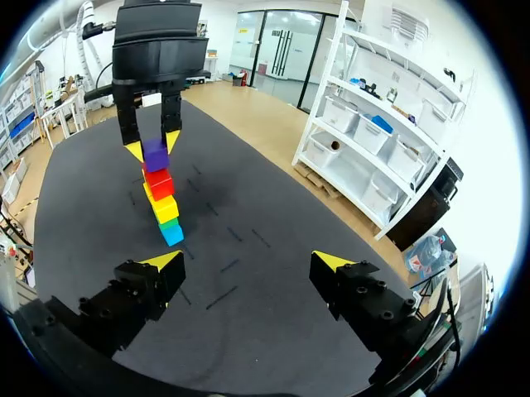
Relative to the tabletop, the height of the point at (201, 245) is 0.0 cm.
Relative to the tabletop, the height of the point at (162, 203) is 8.9 cm.
